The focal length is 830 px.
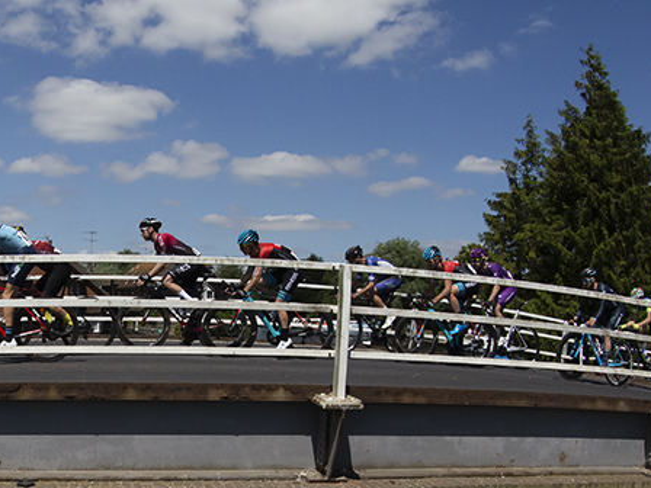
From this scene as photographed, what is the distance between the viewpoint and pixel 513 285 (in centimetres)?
747

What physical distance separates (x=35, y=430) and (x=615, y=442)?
5.08 meters

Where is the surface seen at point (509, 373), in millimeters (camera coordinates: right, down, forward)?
(2023, 1543, 10185)

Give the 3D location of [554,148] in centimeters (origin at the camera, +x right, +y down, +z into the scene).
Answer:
(680, -273, 2937)

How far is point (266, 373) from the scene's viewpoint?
25.4ft

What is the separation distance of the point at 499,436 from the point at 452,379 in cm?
141

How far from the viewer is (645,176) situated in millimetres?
27995

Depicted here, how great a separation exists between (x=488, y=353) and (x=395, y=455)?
5171mm

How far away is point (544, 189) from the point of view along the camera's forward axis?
28.5 m

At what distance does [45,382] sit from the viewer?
18.6ft

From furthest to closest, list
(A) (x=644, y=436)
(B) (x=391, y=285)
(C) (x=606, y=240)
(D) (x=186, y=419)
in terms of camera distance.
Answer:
(C) (x=606, y=240) → (B) (x=391, y=285) → (A) (x=644, y=436) → (D) (x=186, y=419)

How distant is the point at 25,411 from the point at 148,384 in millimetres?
978

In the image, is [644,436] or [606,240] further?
[606,240]

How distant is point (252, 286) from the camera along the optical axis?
9.16 metres

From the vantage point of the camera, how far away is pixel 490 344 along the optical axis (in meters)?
11.8

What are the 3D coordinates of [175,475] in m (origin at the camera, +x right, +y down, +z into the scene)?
(-1.12, 1.76, 6.12)

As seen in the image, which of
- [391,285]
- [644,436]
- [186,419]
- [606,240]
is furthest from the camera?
[606,240]

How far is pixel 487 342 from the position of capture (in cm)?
1227

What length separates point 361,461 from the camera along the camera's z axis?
21.7ft

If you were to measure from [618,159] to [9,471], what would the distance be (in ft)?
80.3

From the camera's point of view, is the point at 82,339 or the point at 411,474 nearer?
the point at 411,474

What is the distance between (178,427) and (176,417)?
0.28 ft

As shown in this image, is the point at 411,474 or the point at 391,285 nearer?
the point at 411,474
